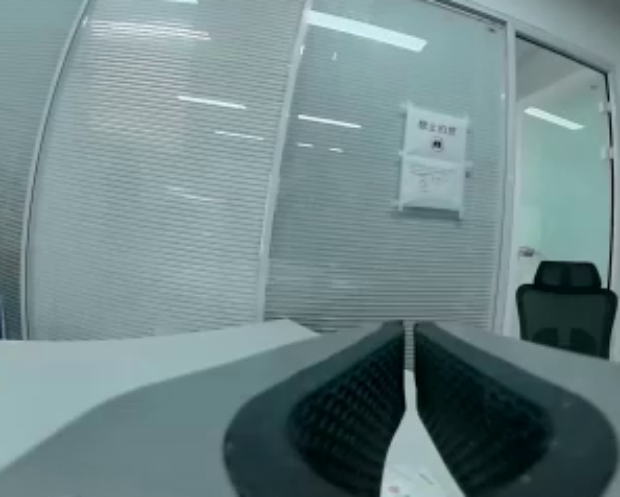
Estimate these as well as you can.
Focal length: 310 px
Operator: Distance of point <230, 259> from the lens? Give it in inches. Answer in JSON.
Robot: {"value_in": 54.1}
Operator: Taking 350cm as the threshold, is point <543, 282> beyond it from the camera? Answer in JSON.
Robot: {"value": false}
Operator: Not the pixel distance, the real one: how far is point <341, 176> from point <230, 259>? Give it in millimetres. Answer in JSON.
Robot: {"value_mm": 581}
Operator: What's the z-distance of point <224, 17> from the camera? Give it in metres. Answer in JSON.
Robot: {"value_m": 1.250}
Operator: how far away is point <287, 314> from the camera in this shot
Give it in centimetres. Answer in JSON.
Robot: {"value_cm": 140.2}
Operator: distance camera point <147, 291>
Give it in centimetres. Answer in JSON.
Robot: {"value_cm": 138.8}
